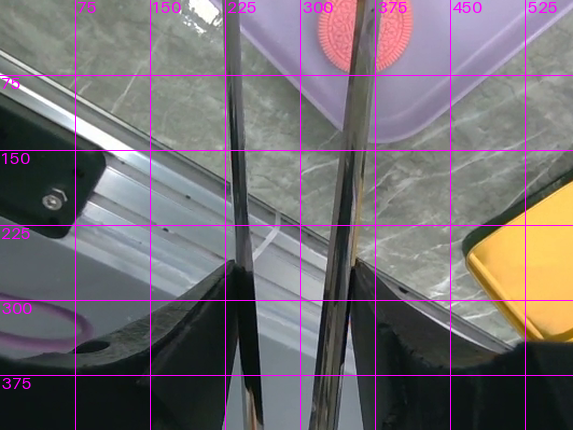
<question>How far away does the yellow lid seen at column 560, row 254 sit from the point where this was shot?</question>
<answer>Estimated at 28.5 cm.</answer>
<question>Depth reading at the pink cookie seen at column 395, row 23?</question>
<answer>It's 19.5 cm away.</answer>
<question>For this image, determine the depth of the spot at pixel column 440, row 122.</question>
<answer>About 23.2 cm.</answer>
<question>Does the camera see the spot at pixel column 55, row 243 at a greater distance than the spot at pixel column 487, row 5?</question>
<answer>Yes</answer>
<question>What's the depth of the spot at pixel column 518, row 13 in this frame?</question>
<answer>Around 19.6 cm.</answer>
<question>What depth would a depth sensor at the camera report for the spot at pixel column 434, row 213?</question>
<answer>It's about 26.7 cm away.</answer>
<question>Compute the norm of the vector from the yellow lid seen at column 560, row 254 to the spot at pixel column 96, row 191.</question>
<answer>Approximately 31.0 cm.</answer>
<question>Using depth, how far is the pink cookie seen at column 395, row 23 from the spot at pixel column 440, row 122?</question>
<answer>The distance is about 6.3 cm.</answer>
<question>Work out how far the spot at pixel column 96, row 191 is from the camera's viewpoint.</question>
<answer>I'd estimate 25.7 cm.</answer>
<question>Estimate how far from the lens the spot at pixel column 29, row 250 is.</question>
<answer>Roughly 28.1 cm from the viewpoint.</answer>
